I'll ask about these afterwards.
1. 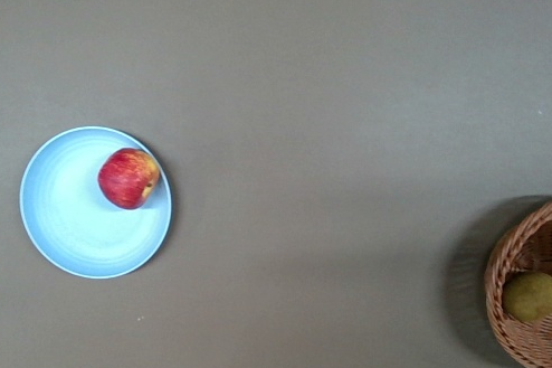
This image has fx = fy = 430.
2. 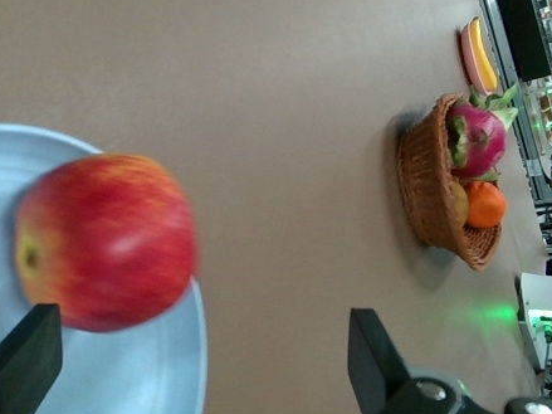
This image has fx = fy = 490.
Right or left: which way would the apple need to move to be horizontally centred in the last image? right
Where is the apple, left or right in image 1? left
